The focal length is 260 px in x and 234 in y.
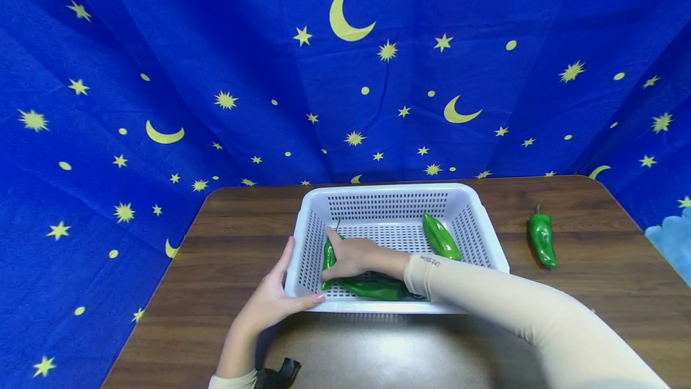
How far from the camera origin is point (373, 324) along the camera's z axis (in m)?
0.455

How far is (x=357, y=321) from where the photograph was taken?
46.1 cm

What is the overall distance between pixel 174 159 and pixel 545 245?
82.0cm

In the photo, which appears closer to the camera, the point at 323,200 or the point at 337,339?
the point at 337,339

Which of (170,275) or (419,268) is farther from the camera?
(170,275)

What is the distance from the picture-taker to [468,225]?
1.615 feet

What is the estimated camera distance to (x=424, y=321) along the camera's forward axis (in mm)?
449

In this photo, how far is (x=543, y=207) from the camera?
0.573 metres

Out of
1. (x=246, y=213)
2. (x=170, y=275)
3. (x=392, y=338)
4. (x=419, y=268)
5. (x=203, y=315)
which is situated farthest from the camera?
(x=246, y=213)

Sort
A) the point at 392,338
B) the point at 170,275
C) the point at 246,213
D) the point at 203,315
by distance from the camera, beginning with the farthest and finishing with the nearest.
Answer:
the point at 246,213
the point at 170,275
the point at 203,315
the point at 392,338

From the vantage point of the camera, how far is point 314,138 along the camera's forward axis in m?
0.549

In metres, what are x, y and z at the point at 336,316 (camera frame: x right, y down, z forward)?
(-0.020, 0.247, 0.465)

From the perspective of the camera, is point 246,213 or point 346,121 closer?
point 346,121

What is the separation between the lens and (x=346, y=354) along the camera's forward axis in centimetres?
42.4

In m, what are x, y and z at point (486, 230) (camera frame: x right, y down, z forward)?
(0.240, 0.069, 0.440)

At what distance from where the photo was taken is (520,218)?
56.6 centimetres

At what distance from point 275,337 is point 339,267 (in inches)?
7.12

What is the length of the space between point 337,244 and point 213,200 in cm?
43.5

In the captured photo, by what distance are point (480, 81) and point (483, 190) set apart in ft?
0.986

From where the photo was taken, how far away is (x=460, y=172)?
0.641 m

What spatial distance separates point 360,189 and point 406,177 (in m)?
0.183

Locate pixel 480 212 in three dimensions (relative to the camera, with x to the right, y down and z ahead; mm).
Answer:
(241, 35, 462)

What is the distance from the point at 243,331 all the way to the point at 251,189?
0.454 metres
